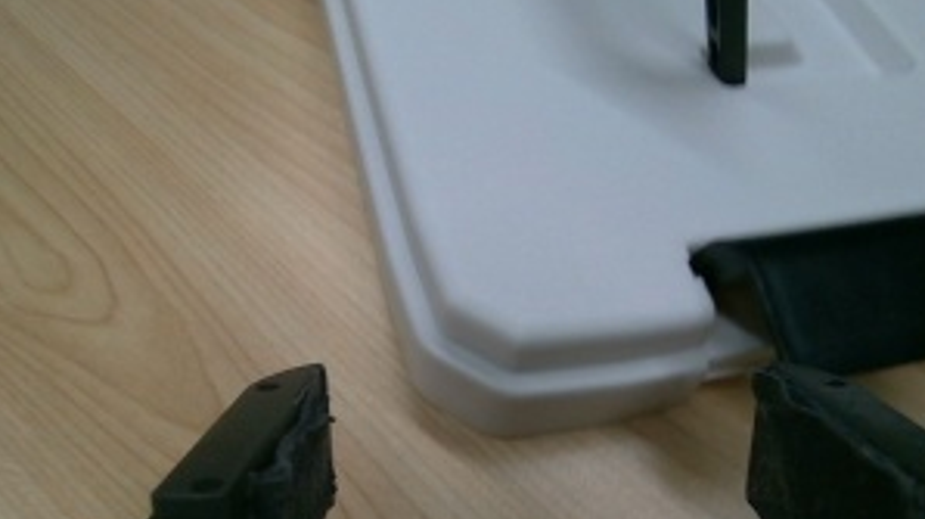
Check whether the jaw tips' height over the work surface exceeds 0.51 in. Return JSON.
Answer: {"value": true}
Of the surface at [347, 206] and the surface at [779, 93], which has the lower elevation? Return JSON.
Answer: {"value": "surface at [347, 206]"}
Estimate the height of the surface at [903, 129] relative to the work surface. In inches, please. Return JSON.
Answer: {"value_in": 1.2}
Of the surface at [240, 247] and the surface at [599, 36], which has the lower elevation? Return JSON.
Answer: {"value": "surface at [240, 247]"}
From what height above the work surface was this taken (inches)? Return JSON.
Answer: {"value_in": 5.2}
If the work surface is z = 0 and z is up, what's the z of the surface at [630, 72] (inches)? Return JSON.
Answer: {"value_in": 1.2}
